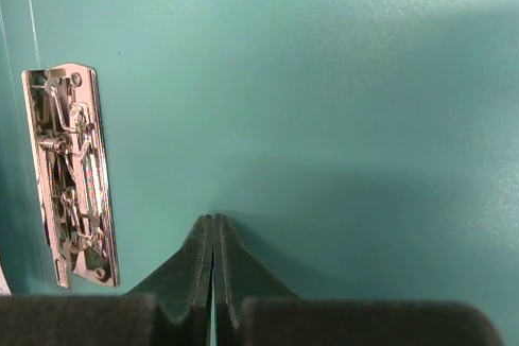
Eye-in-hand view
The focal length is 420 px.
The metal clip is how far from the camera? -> The depth of the metal clip is 171 millimetres.
